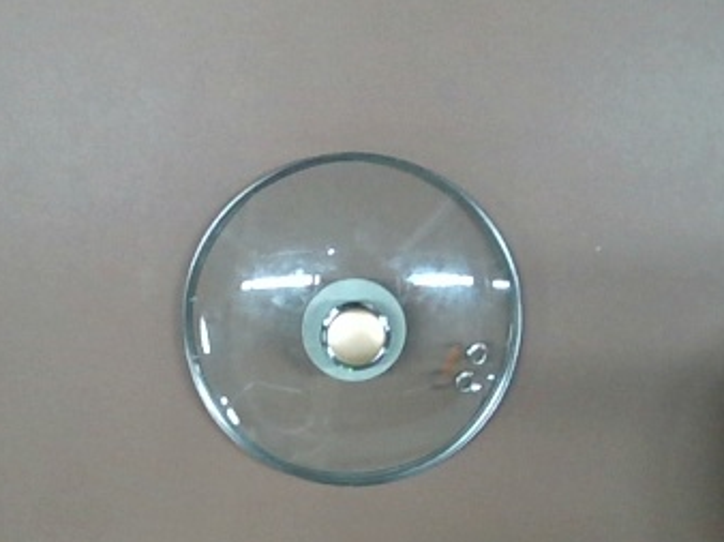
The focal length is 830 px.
(1) Quick check: how far is the surface at 204,78 from the surface at 487,487? [centimeters]
Solution: 35.8 cm
(2) Quick check: how far is the surface at 129,322 from the surface at 253,84? [centimeters]
Solution: 19.2 cm
(3) Quick check: how far is the surface at 200,73 from the surface at 37,101? [centimeters]
Solution: 11.9 cm
(4) For this image, determine the depth of the surface at 37,101. [centimeters]
Solution: 57.1 cm
(5) Estimate the distance between the camera and the surface at 487,487. [centimeters]
Solution: 61.8 cm
(6) Find the depth of the surface at 204,78. [centimeters]
Solution: 57.8 cm
(7) How far is the surface at 200,73 from where the picture was taken? [centimeters]
Solution: 57.7 cm
